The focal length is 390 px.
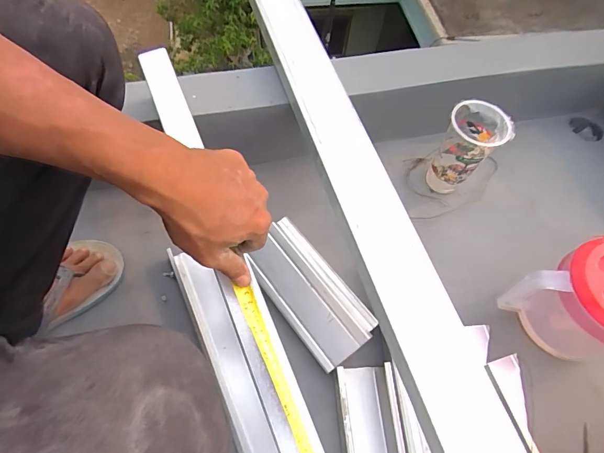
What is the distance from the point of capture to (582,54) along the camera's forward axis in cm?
75.4

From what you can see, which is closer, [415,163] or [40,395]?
[40,395]

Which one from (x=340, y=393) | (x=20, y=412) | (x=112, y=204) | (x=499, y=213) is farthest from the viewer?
(x=499, y=213)

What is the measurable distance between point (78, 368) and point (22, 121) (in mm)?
162

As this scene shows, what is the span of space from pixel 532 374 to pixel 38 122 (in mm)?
661

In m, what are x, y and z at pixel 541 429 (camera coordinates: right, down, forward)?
(0.330, 0.279, 0.533)

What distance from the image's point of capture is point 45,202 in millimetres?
409

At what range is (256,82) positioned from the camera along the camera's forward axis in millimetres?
613

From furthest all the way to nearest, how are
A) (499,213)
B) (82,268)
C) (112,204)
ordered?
(499,213) → (112,204) → (82,268)

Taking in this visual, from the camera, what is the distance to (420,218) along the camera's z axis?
669 millimetres

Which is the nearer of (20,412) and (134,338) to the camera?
(20,412)

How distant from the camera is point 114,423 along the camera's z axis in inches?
6.53

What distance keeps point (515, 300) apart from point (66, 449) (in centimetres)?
59.8

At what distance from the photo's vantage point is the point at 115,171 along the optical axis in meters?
0.265

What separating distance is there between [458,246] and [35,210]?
0.641 m

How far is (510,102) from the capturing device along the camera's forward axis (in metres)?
0.758

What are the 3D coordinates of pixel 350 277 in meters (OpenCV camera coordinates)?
(0.080, 0.084, 0.641)

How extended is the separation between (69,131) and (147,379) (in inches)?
6.67

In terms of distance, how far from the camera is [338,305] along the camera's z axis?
21.32 inches

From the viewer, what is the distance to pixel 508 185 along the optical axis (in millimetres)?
738

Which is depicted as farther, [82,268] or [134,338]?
[82,268]

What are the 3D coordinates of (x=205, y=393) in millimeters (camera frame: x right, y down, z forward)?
(-51, 87, 203)

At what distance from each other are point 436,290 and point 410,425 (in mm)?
186
